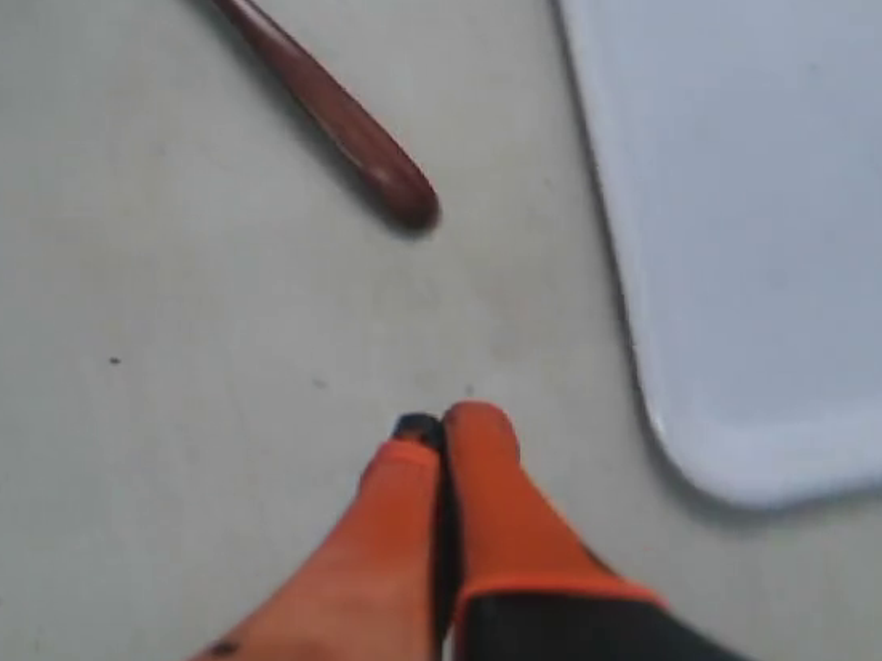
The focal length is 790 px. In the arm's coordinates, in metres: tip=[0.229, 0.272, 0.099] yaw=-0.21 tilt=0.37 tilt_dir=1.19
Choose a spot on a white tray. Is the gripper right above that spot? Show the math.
White tray: pixel (773, 152)
Spot straight below the gripper: (410, 382)
Offset right in the image ≈ 0.109 m
Offset up in the image ≈ 0.070 m
Image right, in the arm's axes = (cos(yaw), sin(yaw)) = (cos(-0.21), sin(-0.21)) = (0.978, -0.208)
Image up, in the arm's axes = (-sin(yaw), cos(yaw)) = (0.208, 0.978)
Move = offset right × image right + offset up × image up = 0.109 × (0.978, -0.208) + 0.070 × (0.208, 0.978) = (0.121, 0.046) m
Target = tip + move = (0.229, 0.272) + (0.121, 0.046) = (0.350, 0.318) m
Distance to move = √(0.121² + 0.046²) = 0.129 m
Lined up (within 0.02 m)? 0.129 ≥ 0.02, so no
